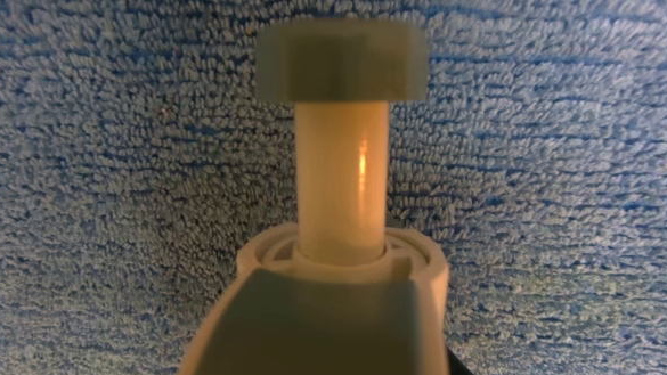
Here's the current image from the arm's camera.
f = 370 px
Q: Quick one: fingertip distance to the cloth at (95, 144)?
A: 6.9 cm
